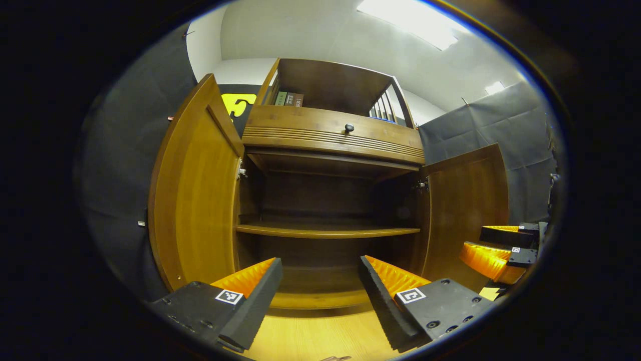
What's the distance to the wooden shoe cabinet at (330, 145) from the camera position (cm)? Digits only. 41.3
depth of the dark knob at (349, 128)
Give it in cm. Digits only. 41.7
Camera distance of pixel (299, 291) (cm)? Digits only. 47.6
